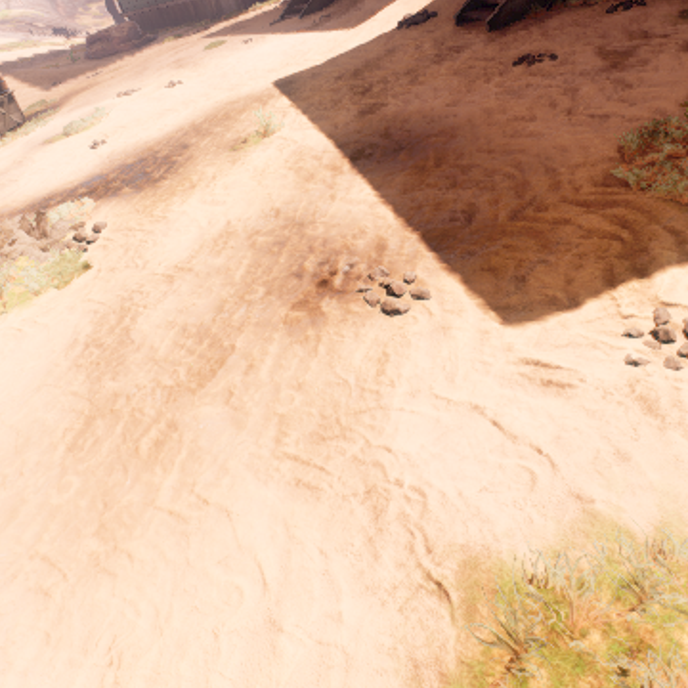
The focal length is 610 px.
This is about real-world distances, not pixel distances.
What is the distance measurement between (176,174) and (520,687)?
6944 millimetres

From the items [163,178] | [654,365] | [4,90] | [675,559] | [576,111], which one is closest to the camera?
[675,559]

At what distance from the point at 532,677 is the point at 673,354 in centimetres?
178

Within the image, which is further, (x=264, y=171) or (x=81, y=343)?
(x=264, y=171)

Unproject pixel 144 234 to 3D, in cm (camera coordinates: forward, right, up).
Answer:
(642, -219, 122)

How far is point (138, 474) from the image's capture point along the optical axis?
361cm

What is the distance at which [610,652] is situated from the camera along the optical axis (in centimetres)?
233

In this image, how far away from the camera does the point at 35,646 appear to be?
2.92 metres

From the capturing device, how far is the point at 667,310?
355cm

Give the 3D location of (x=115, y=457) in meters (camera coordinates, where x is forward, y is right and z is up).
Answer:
(3.77, -1.40, -0.67)

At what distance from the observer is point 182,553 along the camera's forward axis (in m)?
3.11

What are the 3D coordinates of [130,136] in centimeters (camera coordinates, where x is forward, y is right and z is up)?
(1014, -377, 367)

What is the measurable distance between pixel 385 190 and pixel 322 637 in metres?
4.11

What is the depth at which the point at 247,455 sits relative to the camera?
11.5 feet

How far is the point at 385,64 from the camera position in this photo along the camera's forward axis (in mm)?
9355

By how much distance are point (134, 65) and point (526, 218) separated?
16993mm

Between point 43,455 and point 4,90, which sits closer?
point 43,455

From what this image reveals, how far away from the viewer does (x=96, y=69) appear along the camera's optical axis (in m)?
20.5

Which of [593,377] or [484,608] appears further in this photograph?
[593,377]

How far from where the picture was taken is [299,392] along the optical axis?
12.5 feet

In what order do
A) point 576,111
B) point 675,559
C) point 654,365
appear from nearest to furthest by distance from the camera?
point 675,559 → point 654,365 → point 576,111

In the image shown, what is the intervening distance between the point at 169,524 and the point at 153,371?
55.5 inches

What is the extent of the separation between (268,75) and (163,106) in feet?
7.28
